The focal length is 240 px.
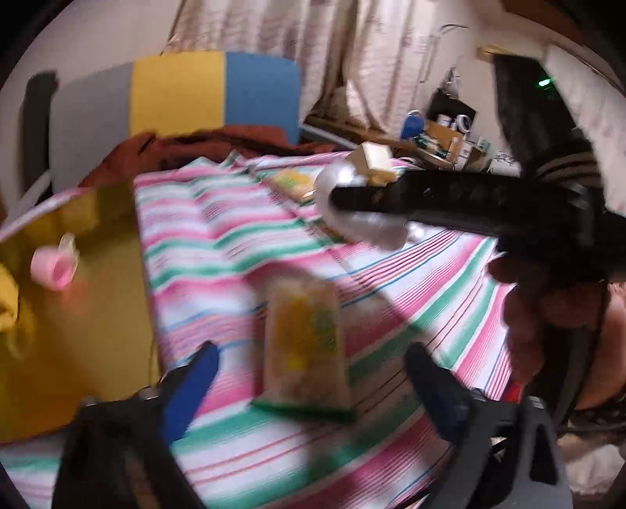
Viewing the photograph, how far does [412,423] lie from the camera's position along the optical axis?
13.3 cm

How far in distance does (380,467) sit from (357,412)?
0.043m

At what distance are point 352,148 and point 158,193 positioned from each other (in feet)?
2.416

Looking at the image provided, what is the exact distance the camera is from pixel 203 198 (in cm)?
30.9

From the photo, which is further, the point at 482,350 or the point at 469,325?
the point at 469,325

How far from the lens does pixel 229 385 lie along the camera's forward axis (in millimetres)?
135

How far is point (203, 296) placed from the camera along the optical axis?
0.595 ft

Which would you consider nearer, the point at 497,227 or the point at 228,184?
the point at 497,227

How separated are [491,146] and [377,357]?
324.8 cm

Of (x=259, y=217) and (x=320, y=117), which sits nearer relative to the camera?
(x=259, y=217)

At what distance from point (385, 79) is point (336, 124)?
588mm

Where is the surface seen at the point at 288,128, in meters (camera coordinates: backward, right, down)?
(-0.967, -0.106, -0.673)

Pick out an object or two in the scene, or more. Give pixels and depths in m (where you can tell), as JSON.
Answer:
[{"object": "clear bag", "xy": [364, 223]}, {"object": "yellow-green snack packet", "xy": [305, 345], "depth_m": 0.150}]

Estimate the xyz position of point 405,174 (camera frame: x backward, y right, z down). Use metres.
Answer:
(-0.080, 0.036, -0.037)

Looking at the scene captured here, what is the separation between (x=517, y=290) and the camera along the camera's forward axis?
90 mm

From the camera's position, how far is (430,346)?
18.5cm

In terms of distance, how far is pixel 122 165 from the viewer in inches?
14.30

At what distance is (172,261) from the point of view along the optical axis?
0.657 ft
